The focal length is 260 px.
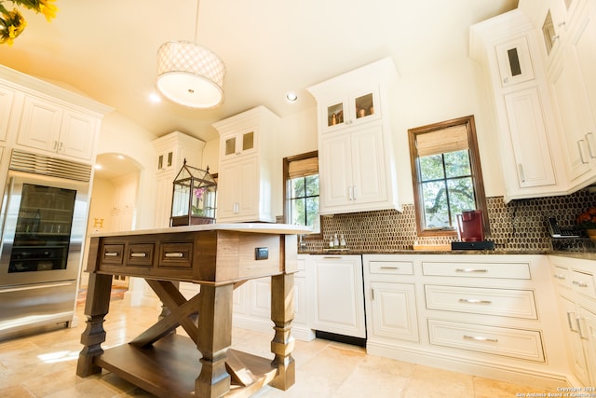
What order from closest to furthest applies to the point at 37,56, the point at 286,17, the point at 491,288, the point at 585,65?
the point at 585,65 < the point at 491,288 < the point at 286,17 < the point at 37,56

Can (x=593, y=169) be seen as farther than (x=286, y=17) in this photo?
No

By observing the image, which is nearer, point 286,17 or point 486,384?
point 486,384

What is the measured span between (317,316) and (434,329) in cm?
107

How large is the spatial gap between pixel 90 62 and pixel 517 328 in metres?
5.49

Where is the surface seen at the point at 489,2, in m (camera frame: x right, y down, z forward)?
(1.69, -1.73, 2.31)

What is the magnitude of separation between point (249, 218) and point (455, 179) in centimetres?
252

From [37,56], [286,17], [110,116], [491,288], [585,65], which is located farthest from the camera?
[110,116]

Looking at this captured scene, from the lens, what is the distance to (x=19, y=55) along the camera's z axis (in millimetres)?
3330

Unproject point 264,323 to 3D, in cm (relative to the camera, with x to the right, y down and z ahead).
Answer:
(-37, 141, 296)

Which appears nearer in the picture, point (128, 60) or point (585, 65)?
point (585, 65)

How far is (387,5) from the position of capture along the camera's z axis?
247 centimetres

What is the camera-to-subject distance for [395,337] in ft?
7.32

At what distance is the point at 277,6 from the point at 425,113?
1.92m

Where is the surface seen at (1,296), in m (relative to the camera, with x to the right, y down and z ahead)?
(-3.07, 1.01, 2.72)

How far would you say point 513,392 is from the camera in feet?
5.55

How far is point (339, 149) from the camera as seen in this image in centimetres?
304

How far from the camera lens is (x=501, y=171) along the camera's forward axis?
246 centimetres

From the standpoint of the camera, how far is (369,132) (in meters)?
2.88

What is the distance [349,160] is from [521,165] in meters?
1.49

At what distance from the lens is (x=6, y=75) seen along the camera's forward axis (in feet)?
9.61

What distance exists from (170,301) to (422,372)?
1923 mm

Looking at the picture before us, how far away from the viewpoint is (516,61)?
7.30 ft
